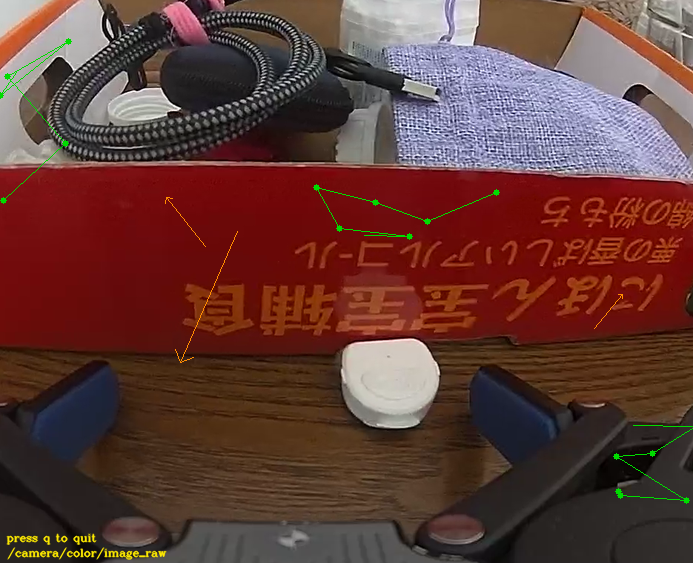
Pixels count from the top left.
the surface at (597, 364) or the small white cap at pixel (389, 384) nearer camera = small white cap at pixel (389, 384)
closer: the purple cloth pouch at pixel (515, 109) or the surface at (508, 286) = surface at (508, 286)
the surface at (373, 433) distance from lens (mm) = 156
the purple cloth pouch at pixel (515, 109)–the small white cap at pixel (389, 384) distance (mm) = 107
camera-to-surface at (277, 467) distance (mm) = 145
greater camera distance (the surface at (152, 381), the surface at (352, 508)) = surface at (152, 381)
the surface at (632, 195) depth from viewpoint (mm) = 140
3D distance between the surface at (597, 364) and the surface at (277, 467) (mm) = 116
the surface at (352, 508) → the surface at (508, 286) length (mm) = 76
